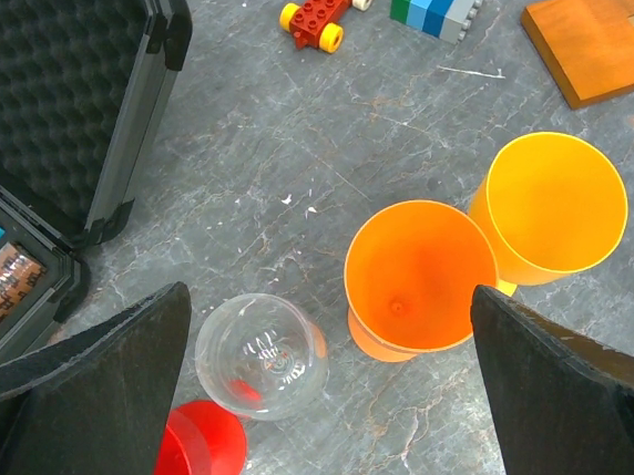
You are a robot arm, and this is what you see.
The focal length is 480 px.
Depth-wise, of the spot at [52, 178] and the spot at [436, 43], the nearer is the spot at [52, 178].
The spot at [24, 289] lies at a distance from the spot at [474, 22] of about 49.2 centimeters.
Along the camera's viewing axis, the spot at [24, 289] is 37.6 centimeters out.
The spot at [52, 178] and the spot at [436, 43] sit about 38.6 centimeters from each other.
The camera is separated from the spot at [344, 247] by 43.2 centimeters.
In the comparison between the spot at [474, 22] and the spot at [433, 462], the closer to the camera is the spot at [433, 462].
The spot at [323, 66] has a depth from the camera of 49.1 centimeters.
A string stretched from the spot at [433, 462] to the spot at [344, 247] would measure 19.2 centimeters.
